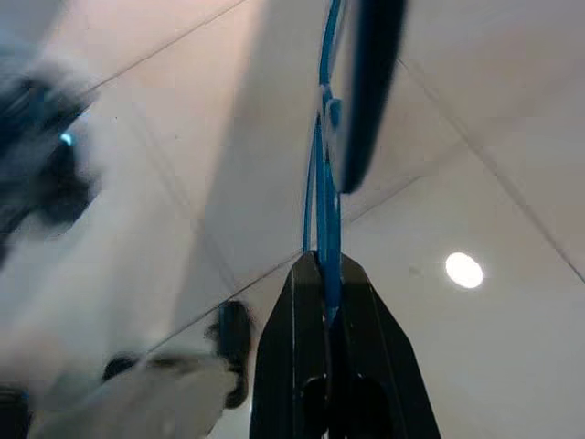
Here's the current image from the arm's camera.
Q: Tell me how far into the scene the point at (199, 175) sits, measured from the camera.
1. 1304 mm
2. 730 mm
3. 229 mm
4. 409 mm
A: 2
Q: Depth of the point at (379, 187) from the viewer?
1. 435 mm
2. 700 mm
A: 2
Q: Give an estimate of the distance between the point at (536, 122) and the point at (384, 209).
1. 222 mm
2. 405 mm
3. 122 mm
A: 2
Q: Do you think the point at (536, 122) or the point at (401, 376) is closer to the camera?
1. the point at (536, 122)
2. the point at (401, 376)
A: 2
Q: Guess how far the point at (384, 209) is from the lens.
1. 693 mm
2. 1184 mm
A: 1
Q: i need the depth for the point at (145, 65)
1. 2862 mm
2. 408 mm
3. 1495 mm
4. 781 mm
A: 4
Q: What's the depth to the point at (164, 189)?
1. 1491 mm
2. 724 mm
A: 2
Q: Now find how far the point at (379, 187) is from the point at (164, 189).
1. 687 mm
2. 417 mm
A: 2
